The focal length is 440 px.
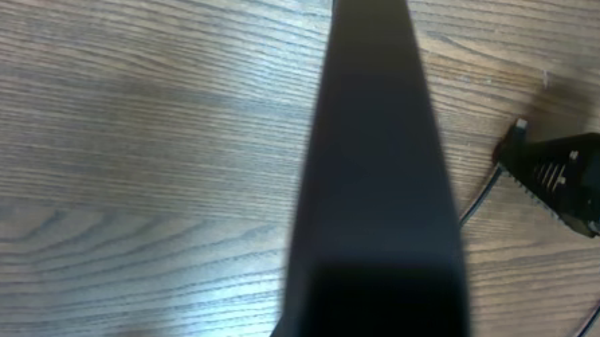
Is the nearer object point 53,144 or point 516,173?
point 53,144

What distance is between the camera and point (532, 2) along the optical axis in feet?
1.102

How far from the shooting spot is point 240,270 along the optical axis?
1.115 feet

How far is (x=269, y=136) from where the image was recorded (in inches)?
12.67

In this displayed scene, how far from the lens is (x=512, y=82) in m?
0.348

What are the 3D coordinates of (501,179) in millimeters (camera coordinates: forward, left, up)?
(367, -176, -10)

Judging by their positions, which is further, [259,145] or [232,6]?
[259,145]

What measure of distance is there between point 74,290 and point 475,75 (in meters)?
0.338

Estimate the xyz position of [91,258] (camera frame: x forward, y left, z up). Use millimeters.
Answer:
(318, 142, -61)

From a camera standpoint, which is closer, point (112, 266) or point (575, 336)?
point (112, 266)

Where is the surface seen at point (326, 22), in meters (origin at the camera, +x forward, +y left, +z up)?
(0.311, -0.020, 0.106)

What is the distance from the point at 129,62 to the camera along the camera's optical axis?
0.964 ft

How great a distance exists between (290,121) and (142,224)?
0.126 metres

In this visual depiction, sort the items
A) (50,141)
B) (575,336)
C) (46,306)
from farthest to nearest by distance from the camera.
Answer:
(575,336) → (46,306) → (50,141)

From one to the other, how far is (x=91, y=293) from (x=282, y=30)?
227 millimetres

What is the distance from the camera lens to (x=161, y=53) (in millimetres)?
296

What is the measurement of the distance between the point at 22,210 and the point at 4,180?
0.071 ft

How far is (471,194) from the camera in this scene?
36.4 centimetres

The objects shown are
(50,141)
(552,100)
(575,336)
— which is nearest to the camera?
(50,141)

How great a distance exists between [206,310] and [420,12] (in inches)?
10.97

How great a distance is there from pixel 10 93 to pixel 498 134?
1.172 ft

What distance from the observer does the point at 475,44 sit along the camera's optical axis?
0.335 meters

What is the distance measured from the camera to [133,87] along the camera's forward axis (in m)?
0.298
